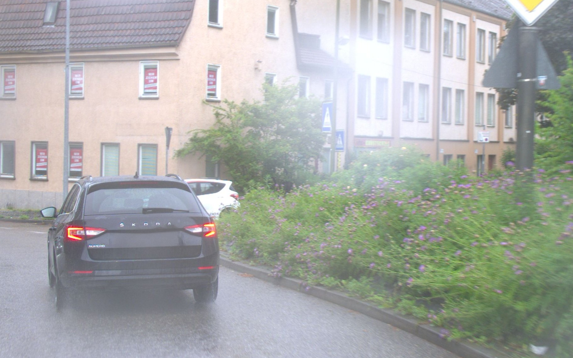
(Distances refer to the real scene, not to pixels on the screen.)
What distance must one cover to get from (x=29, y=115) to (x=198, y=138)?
8043mm

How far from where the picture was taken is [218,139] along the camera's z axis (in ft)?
126

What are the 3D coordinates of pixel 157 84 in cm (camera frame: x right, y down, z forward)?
(-478, -346, 3966)

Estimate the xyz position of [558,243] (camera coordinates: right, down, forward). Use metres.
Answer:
(1.99, 0.47, 7.87)

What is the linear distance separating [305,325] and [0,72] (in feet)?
118

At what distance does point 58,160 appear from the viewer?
42.3 m

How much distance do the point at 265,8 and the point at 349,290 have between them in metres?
31.6

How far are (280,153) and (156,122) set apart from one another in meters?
4.70

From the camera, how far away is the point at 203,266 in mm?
10846

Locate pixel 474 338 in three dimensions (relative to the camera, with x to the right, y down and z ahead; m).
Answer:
(1.48, 1.25, 8.48)

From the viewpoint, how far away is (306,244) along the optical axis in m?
14.7

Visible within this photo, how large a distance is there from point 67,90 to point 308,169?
991 centimetres

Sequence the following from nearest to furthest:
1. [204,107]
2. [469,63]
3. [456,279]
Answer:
1. [456,279]
2. [204,107]
3. [469,63]

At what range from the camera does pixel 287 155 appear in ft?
130

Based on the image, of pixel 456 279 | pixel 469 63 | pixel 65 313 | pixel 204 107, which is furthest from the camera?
pixel 469 63

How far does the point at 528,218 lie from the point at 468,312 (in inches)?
63.4

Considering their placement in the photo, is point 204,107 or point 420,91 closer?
point 204,107

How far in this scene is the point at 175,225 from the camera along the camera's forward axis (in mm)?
10803

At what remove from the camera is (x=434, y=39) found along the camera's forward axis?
188 feet

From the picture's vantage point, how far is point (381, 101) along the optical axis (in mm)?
51558

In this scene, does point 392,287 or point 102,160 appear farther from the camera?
point 102,160

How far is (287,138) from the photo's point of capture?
133ft

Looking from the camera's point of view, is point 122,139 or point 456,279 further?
point 122,139
